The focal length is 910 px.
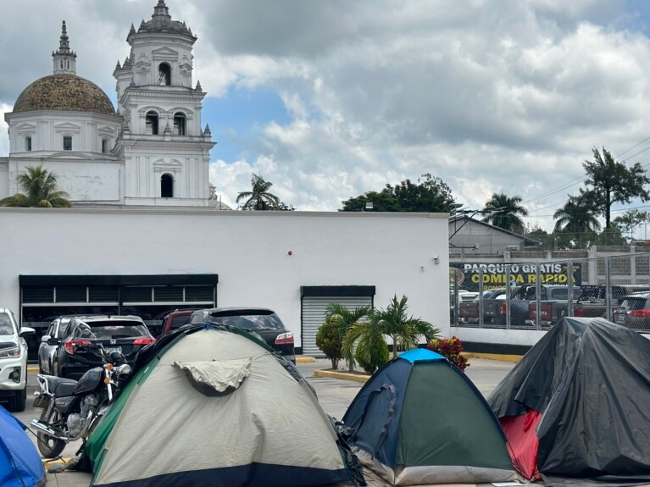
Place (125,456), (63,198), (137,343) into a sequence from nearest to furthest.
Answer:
(125,456) < (137,343) < (63,198)

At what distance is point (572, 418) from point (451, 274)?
26480 mm

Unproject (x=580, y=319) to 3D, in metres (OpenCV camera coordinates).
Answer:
(2.95, 0.88, 10.35)

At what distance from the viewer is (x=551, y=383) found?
10014 mm

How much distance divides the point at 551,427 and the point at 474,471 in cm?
94

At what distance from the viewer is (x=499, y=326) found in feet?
88.8

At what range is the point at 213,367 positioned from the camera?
9.60m

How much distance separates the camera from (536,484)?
373 inches

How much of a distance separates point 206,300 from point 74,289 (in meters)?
3.81

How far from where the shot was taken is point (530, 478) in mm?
9575

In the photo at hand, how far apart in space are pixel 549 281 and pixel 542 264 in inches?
47.9

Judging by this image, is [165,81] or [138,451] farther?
[165,81]

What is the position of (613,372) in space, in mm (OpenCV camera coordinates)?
(3169, 1414, 9829)

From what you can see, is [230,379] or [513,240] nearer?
[230,379]

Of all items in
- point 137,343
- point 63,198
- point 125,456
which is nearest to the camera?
point 125,456

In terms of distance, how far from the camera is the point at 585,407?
31.4 ft

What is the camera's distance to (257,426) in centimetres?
926

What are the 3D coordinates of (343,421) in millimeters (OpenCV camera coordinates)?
(230, 2183, 11134)

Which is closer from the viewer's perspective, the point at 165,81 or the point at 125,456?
the point at 125,456

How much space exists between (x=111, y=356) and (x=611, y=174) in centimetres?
6680

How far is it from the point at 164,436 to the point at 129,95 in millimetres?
68636

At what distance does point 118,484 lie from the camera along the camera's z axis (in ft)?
28.7

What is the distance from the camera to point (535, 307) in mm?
25415
